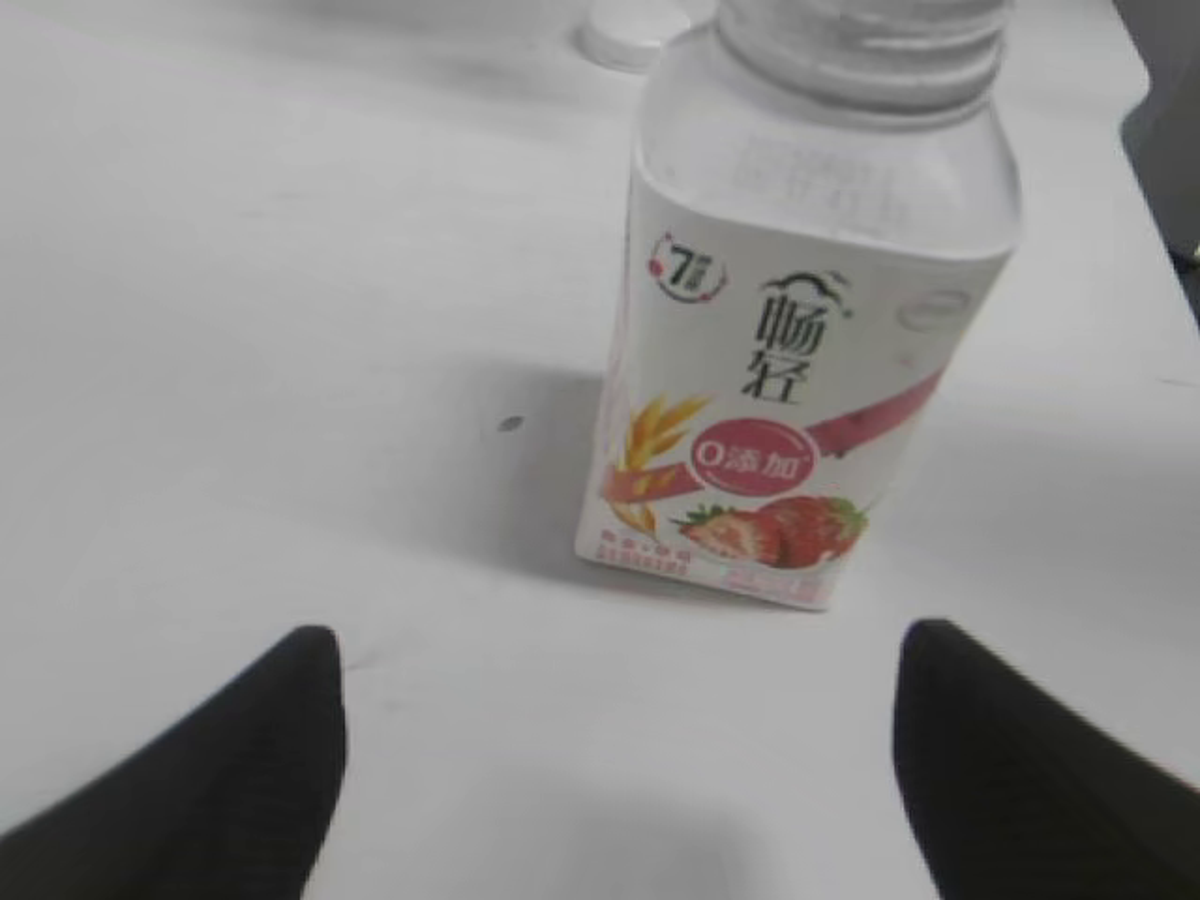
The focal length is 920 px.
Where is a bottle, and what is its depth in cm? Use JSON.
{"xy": [809, 319], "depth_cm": 12.6}
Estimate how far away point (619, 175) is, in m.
0.277
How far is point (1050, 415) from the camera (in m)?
0.225
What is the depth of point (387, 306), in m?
0.232
